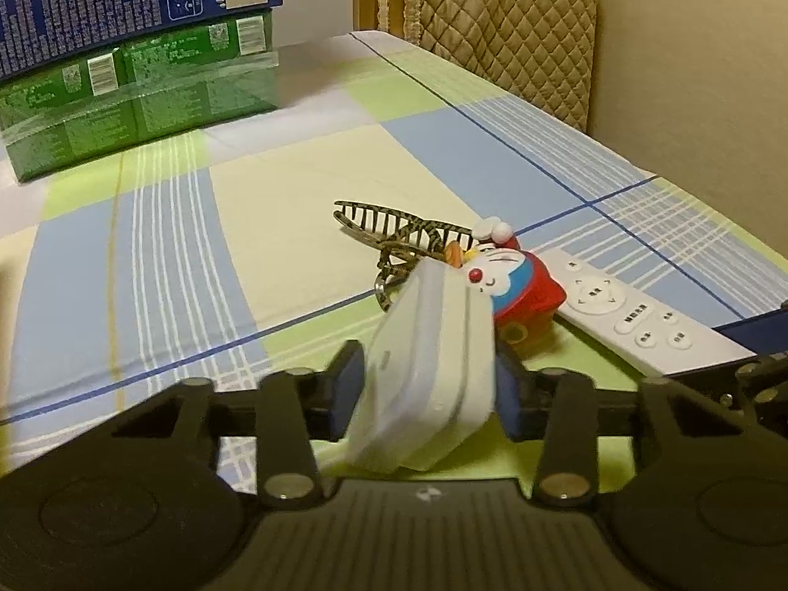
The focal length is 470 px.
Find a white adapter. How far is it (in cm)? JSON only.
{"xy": [433, 360], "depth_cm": 12.5}
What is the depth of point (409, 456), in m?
0.130
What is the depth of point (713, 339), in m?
0.179
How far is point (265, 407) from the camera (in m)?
0.085
